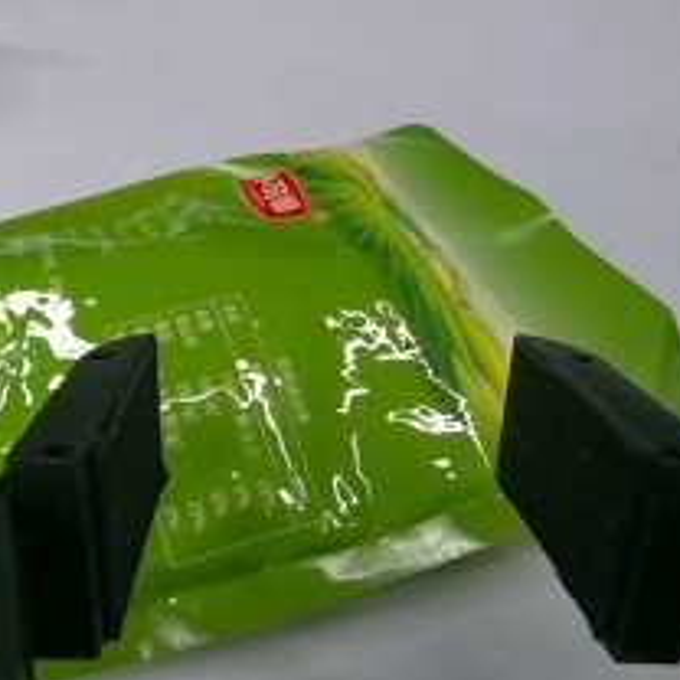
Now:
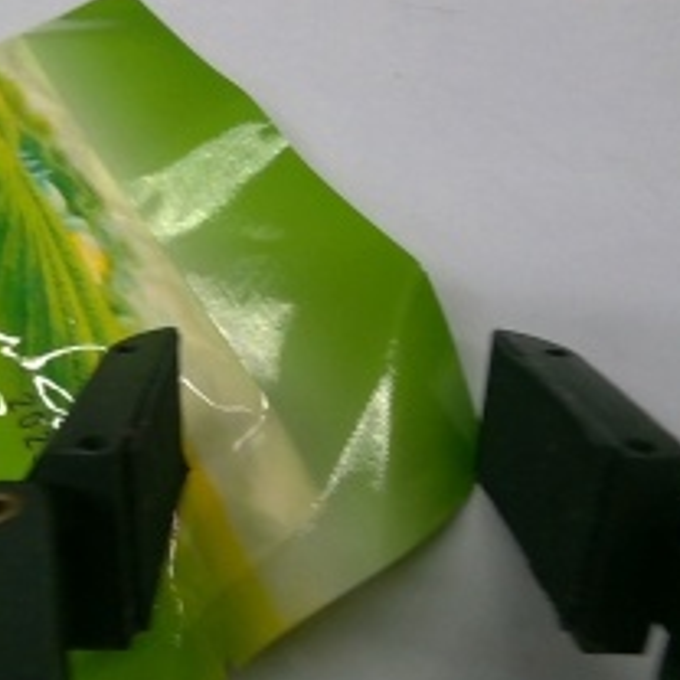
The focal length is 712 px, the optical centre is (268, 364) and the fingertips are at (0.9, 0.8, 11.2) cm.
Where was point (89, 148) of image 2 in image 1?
[425, 215]
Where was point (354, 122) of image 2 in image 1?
[604, 226]
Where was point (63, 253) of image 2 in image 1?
[427, 269]
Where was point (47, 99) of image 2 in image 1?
[387, 182]
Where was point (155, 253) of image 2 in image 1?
[479, 280]
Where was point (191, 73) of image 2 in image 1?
[486, 180]
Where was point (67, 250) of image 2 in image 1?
[429, 268]
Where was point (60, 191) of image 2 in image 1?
[415, 235]
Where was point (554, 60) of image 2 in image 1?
out of view
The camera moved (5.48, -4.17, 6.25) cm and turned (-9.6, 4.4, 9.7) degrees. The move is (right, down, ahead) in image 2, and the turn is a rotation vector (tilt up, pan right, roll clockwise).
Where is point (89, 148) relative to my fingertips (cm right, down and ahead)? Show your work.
In image 1: (425, 215)
Lens distortion: small
Corrected for the turn = (425, 215) rotated by (9.6, -4.4, -9.7) degrees = (337, 67)
Shift in x = 337 - 89 = 248 px
Pixels from centre = 337 - 268 = 69 px
Depth = (focal length * move right - pixels from centre * move ahead) / shift = (712 * 5.48 - 69 * 6.25) / 248 = (3901.76 - 431.25) / 248 = 3470.51 / 248 = 14.0 cm
Right of the camera = (x - centre x) * depth / focal length = (89 - 268) * 14.0 / 712 = -3.5 cm
Down from the camera = (y - centre y) * depth / focal length = (148 - 364) * 14.0 / 712 = -4.2 cm
From the fingertips = (right, down, depth) - fingertips = (-3.5, -4.2, 14.0) - (0.9, 0.8, 11.2) = (-4.4, -5.0, 2.8) cm
Between the fingers? no
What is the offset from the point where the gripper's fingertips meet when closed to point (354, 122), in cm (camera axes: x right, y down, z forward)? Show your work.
In image 1: (604, 226)
Lens distortion: small
Corrected for the turn = (604, 226) rotated by (9.6, -4.4, -9.7) degrees = (517, 51)
Shift in x = 517 - 354 = 163 px
Pixels from centre = 517 - 268 = 249 px
Depth = (focal length * move right - pixels from centre * move ahead) / shift = (712 * 5.48 - 249 * 6.25) / 163 = (3901.76 - 1556.25) / 163 = 2345.51 / 163 = 14.4 cm
Right of the camera = (x - centre x) * depth / focal length = (354 - 268) * 14.4 / 712 = 1.7 cm
Down from the camera = (y - centre y) * depth / focal length = (122 - 364) * 14.4 / 712 = -4.9 cm
From the fingertips = (right, down, depth) - fingertips = (1.7, -4.9, 14.4) - (0.9, 0.8, 11.2) = (0.8, -5.7, 3.2) cm
Between the fingers? no
